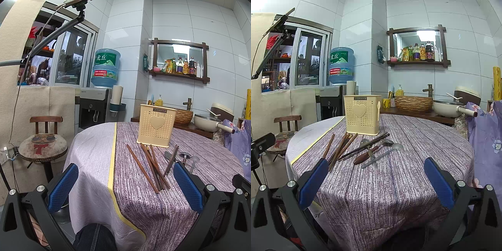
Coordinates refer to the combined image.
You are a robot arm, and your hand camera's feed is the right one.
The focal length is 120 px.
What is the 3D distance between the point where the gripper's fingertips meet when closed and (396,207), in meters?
0.113

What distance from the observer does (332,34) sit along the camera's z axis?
108.5 cm

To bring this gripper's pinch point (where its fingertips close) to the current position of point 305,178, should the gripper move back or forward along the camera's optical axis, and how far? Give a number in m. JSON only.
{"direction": "back", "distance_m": 0.057}

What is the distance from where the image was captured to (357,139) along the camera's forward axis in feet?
1.360

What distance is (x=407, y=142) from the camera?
0.394 metres

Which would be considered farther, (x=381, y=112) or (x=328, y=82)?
(x=328, y=82)

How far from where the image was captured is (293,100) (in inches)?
35.15

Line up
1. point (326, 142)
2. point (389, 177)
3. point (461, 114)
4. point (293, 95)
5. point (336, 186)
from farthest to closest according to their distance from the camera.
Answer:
point (293, 95), point (461, 114), point (326, 142), point (389, 177), point (336, 186)

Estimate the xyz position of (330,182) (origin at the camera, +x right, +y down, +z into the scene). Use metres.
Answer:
(-0.089, 0.110, 0.197)

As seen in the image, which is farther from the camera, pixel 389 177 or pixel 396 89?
pixel 396 89

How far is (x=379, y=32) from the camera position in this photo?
109.2cm

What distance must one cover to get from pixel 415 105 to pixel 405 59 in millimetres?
636

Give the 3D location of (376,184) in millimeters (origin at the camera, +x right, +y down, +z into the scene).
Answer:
(0, 109, 202)

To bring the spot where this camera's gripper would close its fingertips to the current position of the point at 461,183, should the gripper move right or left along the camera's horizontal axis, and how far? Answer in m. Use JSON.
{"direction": "right", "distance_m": 0.061}

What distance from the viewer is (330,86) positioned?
1.039m

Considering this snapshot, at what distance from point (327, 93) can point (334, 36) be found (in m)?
0.824

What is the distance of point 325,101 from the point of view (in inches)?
43.48

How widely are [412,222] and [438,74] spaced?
4.510 ft

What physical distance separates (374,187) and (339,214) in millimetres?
96

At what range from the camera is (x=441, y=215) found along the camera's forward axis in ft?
0.605

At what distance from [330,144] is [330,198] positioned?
0.217 m

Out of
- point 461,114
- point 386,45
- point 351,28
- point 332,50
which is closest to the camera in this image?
point 461,114

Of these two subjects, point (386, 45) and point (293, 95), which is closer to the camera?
point (293, 95)

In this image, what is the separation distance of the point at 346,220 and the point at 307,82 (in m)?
1.288

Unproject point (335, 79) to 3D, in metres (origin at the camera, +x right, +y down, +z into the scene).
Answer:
(-0.405, -0.456, 1.062)

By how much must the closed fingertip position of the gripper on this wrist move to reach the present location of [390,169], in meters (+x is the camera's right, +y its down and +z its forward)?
(0.030, 0.062, 0.119)

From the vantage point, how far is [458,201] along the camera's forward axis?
48 mm
